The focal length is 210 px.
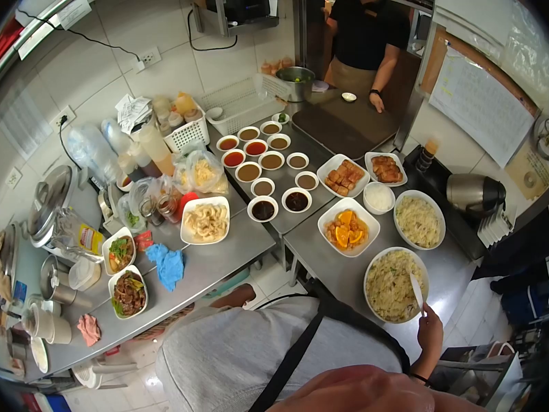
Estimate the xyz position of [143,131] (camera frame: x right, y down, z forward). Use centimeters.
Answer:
(-42.1, -24.2, 55.4)

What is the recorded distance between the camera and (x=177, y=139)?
2.237 ft

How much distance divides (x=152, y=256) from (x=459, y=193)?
985 millimetres

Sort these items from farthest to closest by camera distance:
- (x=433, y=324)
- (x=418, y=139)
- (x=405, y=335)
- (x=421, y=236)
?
(x=418, y=139) → (x=421, y=236) → (x=405, y=335) → (x=433, y=324)

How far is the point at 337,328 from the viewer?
0.792 ft

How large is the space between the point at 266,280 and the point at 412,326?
0.971 m

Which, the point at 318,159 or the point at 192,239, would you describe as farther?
the point at 318,159

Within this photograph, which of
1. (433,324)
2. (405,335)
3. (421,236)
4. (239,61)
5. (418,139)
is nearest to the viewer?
(433,324)

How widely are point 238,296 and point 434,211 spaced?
2.152ft

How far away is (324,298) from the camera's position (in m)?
0.274

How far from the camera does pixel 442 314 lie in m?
0.419

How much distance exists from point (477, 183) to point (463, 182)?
0.175ft

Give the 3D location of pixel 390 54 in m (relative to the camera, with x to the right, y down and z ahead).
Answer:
(0.554, -0.715, 0.687)

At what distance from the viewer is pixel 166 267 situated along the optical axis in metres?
0.515

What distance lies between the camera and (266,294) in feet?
3.953

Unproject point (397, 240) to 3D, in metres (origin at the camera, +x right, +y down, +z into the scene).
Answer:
(0.417, 0.117, 0.621)

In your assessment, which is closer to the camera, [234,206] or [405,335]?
[405,335]

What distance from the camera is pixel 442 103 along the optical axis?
16.95 inches

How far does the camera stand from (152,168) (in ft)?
2.183

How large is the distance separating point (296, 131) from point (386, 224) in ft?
1.606

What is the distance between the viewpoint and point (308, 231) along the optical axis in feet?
2.011

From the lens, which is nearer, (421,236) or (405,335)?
(405,335)

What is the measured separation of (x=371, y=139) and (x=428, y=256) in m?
0.491
